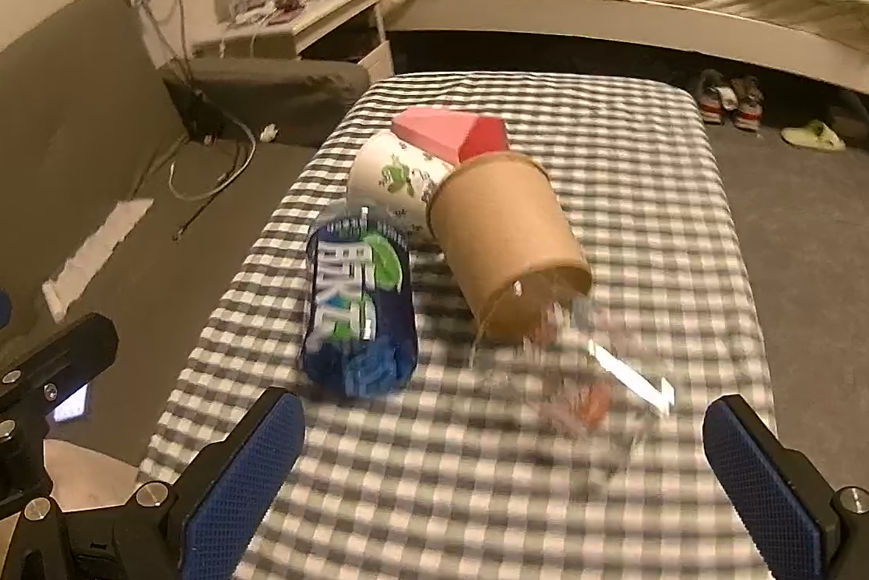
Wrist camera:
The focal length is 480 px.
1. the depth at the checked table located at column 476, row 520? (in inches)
~8.6 inches.
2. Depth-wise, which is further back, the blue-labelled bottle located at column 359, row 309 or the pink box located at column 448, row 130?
The pink box.
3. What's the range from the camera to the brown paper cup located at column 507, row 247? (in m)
~0.255 meters.
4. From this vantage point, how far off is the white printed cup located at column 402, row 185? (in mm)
~326 millimeters.
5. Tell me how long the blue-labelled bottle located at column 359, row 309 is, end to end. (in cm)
~11.7 centimeters.
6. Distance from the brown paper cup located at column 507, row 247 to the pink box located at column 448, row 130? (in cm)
~14.9 centimeters.
